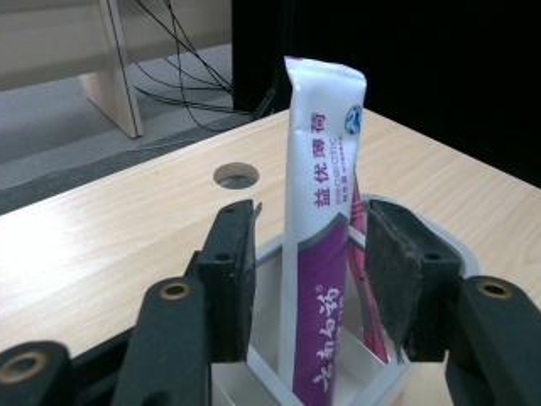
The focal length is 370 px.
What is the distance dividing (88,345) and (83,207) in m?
0.150

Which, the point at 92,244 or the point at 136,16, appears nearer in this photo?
the point at 92,244

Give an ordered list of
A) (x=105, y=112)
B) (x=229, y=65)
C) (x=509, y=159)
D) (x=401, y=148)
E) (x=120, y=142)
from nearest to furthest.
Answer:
(x=401, y=148) → (x=509, y=159) → (x=120, y=142) → (x=105, y=112) → (x=229, y=65)

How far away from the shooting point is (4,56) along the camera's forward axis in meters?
1.247

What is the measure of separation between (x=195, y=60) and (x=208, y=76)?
0.369 feet

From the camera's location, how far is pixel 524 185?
0.408 m

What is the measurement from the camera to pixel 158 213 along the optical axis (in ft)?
1.152

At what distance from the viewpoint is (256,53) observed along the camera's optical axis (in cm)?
156.7

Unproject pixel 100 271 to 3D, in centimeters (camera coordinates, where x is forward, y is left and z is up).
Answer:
(29.7, 13.6, -5.5)

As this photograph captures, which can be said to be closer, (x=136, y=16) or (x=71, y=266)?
(x=71, y=266)

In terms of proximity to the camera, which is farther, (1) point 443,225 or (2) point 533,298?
(1) point 443,225

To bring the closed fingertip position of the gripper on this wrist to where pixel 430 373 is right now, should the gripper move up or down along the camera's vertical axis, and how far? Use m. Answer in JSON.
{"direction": "down", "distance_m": 0.106}

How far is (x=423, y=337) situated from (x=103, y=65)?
1.648m

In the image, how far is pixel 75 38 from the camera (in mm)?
1347

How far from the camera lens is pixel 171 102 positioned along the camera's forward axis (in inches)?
77.65

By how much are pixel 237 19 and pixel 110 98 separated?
2.213 ft

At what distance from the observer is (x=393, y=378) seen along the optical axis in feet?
0.414

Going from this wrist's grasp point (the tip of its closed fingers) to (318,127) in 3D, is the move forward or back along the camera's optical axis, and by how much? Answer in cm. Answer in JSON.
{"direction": "forward", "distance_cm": 2.5}

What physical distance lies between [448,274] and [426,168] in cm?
39.0

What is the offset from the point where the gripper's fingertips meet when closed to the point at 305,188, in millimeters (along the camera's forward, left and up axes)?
(28, 0, 13)

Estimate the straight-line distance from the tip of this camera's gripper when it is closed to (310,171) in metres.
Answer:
0.033

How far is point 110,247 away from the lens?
31.7 centimetres

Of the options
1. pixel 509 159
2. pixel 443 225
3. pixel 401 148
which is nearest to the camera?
pixel 443 225

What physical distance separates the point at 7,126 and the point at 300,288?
2.040 metres

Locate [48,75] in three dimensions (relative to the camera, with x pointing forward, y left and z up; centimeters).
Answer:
(135.8, 81.0, 46.6)

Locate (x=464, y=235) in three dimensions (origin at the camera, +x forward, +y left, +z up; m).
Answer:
(0.340, -0.183, -0.031)

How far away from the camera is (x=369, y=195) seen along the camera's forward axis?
0.380 metres
